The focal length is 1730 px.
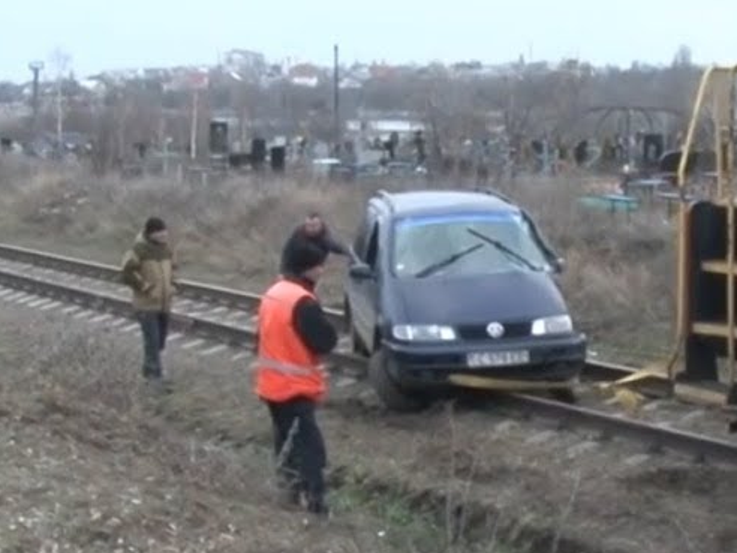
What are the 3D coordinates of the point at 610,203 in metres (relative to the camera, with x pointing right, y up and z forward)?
(3.50, 1.06, 24.96)

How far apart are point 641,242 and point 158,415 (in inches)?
400

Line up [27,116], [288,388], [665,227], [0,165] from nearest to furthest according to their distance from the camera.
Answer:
[288,388] < [665,227] < [0,165] < [27,116]

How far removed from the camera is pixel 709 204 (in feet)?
35.3

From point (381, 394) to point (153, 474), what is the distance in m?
5.22

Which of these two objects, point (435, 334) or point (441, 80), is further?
point (441, 80)

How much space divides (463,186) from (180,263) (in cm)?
492

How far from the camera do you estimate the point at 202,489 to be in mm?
9497

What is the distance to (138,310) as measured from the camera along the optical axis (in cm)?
1612

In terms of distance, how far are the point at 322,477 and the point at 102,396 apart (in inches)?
151

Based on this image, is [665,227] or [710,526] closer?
[710,526]

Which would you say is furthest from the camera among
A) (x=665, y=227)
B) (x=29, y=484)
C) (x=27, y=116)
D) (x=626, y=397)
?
(x=27, y=116)

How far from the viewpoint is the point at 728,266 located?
10574 millimetres

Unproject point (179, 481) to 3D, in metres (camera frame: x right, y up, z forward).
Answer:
(-0.99, -1.09, 9.45)

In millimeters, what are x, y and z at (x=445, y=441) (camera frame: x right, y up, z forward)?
(578, -1226, 12995)

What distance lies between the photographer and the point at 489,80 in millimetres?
52045

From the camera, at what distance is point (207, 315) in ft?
68.4

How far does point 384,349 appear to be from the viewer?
14.4 meters

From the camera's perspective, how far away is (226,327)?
18.8m

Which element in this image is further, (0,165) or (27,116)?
(27,116)

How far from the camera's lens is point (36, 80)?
6393cm

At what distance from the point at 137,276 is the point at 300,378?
6.36 m

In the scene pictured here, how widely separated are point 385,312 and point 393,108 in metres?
53.0
